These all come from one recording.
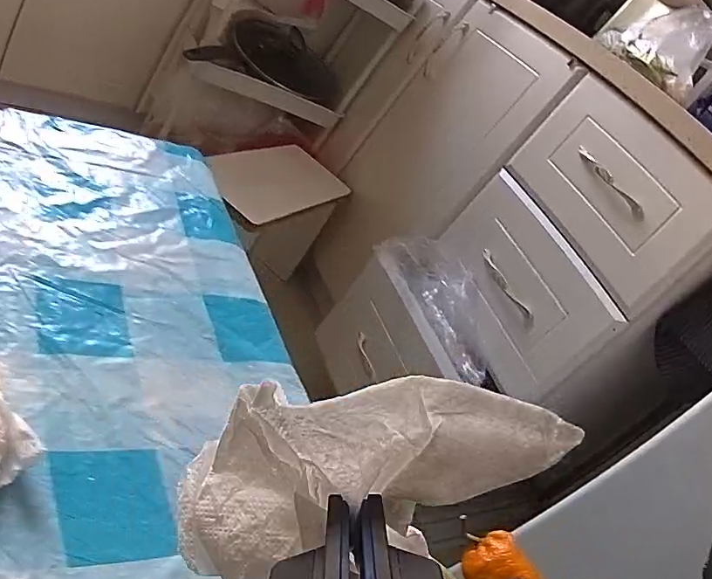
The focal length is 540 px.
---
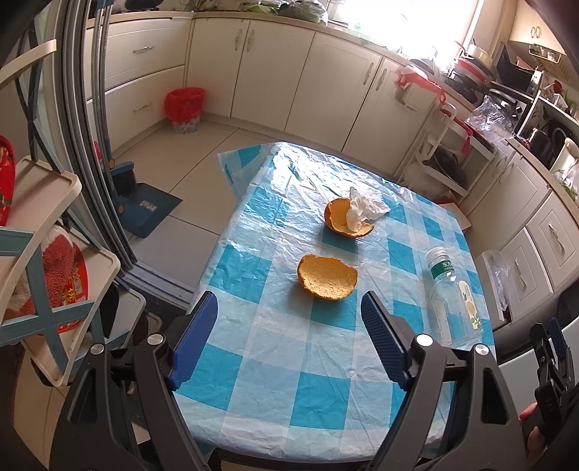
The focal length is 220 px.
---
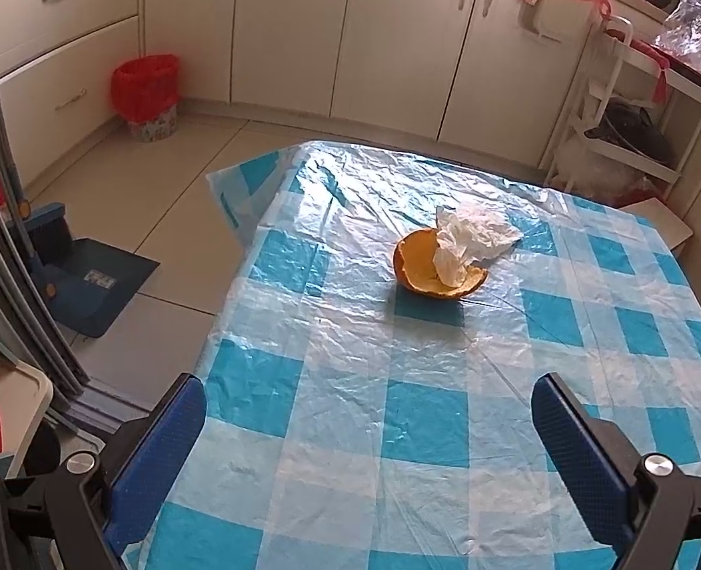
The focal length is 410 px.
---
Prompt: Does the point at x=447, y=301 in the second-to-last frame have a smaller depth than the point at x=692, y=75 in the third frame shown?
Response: Yes

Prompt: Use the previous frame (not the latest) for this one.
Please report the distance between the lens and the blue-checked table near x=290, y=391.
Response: 16.7 cm

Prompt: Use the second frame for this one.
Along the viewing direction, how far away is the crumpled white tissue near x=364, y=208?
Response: 33.5 cm

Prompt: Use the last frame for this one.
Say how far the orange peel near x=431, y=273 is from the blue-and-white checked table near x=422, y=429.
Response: 12.1 cm

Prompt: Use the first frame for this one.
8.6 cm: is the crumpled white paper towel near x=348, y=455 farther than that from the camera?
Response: Yes

